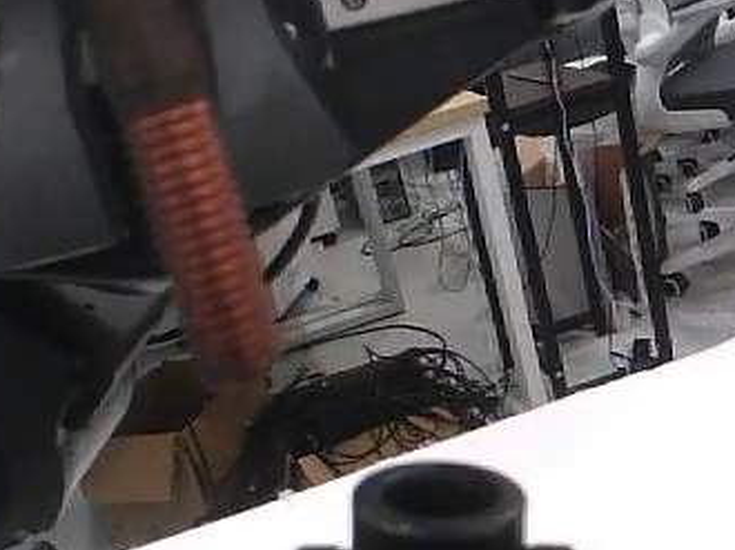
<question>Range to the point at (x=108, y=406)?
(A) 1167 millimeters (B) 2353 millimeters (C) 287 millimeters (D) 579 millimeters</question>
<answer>C</answer>
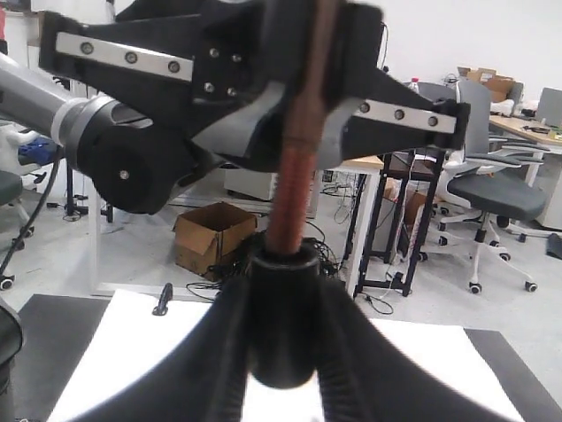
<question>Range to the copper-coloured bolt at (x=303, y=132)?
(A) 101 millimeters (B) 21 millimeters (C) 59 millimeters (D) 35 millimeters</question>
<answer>A</answer>
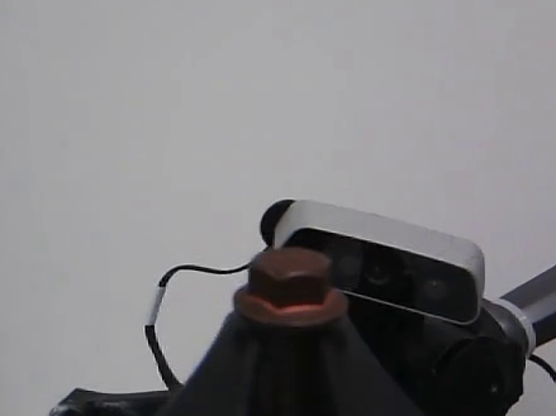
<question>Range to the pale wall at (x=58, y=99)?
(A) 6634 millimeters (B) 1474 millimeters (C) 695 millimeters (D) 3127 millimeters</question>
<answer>C</answer>
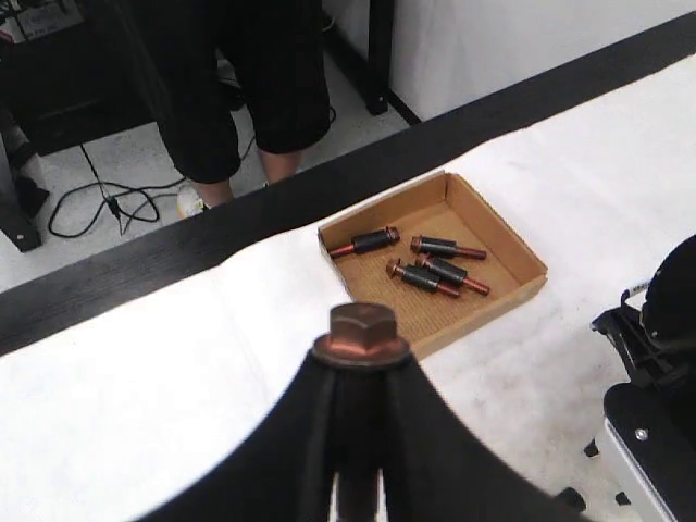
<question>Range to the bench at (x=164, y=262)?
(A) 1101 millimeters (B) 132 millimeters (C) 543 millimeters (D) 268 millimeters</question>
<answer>C</answer>
